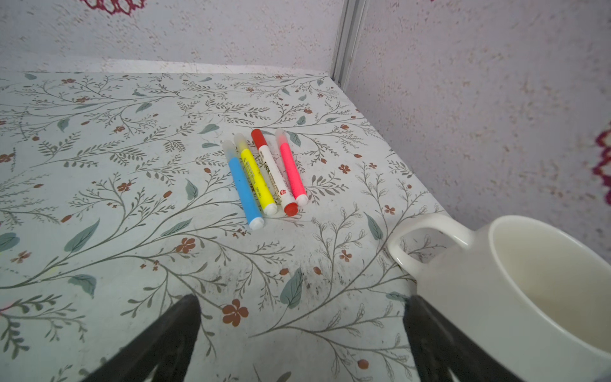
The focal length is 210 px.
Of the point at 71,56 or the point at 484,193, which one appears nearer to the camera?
the point at 484,193

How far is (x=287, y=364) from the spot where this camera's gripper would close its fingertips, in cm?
8.9

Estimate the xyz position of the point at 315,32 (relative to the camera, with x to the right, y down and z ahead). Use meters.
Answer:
(0.029, -0.336, 0.500)

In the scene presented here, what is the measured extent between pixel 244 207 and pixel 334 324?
0.422 ft

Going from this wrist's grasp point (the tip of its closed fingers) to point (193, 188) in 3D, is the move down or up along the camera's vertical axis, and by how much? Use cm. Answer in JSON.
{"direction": "up", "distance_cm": 4.7}

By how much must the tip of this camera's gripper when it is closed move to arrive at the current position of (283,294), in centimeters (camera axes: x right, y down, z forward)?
(-1.6, 3.6, 8.7)

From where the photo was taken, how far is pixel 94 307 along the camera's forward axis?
0.16 metres

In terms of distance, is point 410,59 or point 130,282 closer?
point 130,282

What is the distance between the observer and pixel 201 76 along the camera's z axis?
0.43m

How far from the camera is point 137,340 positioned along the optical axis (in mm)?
67

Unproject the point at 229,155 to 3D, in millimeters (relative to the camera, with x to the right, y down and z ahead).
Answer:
(-100, -38, 289)

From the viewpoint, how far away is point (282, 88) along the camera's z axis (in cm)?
44.2

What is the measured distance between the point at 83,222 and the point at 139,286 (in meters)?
0.09

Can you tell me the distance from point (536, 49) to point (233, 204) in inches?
13.93

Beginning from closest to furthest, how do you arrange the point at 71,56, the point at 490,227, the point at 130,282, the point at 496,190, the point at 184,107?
the point at 490,227 < the point at 130,282 < the point at 496,190 < the point at 184,107 < the point at 71,56

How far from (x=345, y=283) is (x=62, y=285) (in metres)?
0.23

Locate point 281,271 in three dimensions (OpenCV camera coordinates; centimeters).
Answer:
(-2.0, 7.3, 19.4)

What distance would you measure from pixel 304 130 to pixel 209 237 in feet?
0.71

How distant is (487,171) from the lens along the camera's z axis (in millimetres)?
276

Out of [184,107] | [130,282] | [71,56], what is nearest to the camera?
[130,282]

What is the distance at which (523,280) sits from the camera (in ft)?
0.54

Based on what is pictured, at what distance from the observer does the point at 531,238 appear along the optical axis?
0.15m

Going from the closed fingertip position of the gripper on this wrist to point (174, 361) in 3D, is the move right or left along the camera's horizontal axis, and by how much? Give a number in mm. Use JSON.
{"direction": "left", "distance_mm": 47}

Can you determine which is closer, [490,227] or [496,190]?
[490,227]

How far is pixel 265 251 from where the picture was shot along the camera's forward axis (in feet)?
0.67

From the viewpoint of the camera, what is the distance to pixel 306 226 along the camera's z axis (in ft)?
0.75
